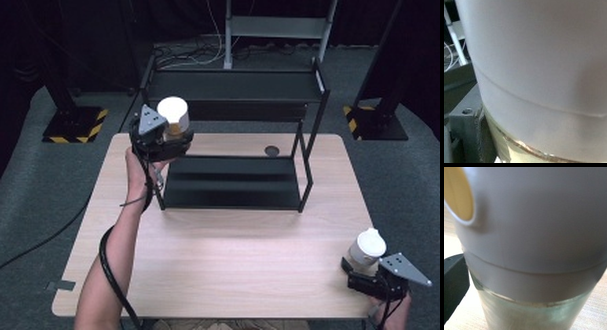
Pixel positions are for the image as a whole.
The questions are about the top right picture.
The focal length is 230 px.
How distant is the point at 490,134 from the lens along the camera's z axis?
0.280ft

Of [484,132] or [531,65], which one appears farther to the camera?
[484,132]

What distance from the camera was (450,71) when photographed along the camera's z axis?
8.51 inches

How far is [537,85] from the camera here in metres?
0.052

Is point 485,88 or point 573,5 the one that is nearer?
point 573,5

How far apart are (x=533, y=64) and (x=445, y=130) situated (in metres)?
0.041

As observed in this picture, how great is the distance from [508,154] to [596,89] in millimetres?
42

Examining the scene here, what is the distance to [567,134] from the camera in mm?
58

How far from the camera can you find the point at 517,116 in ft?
0.204

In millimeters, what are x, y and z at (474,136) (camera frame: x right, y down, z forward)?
(-16, 18, 77)

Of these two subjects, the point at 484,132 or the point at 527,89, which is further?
the point at 484,132

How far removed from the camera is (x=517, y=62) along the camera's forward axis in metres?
0.051

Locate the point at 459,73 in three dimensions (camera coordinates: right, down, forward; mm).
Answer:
(-60, -8, 220)

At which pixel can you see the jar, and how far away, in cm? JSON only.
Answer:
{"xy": [585, 57], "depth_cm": 4.4}

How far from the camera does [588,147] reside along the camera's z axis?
0.059 metres

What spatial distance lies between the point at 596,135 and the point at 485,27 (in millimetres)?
37

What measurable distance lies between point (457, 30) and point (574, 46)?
1.851 m

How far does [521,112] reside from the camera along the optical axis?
0.060 meters
